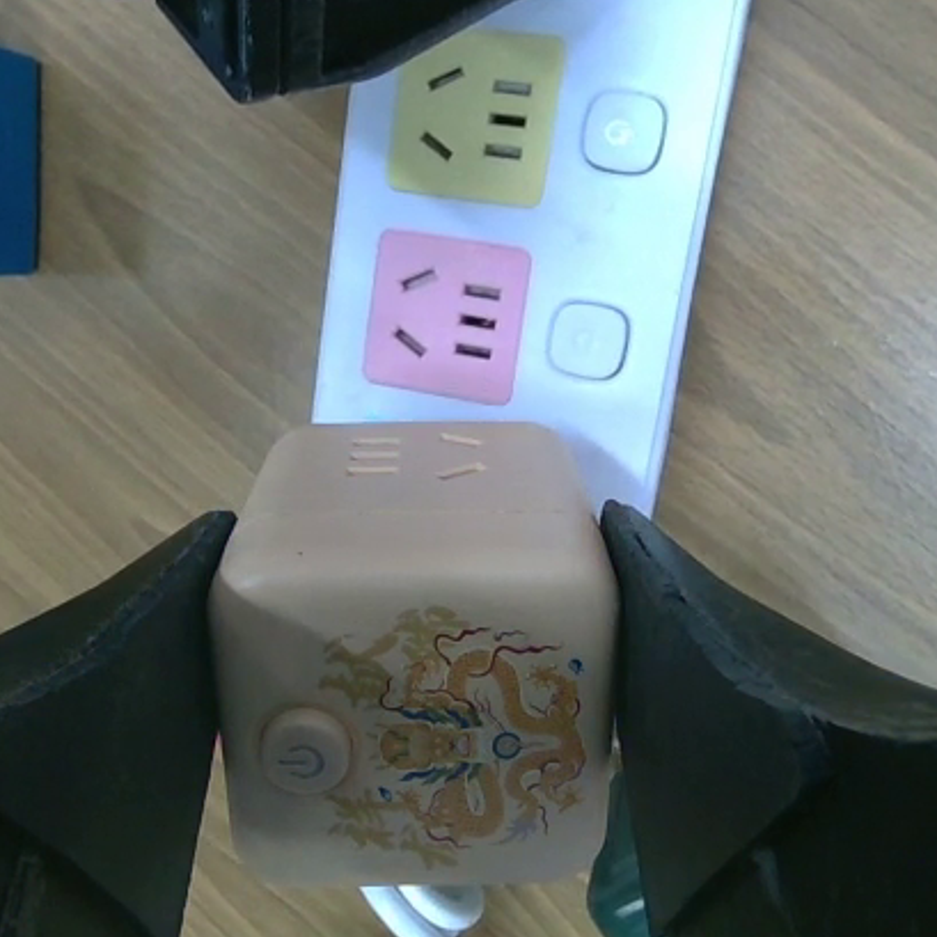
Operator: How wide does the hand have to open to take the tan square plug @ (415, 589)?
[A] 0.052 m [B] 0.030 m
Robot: A
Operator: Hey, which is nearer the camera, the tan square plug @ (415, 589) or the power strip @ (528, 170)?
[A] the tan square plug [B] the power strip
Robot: A
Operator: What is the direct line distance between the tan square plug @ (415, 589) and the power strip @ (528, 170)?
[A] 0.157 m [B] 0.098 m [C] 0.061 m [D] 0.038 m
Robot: B
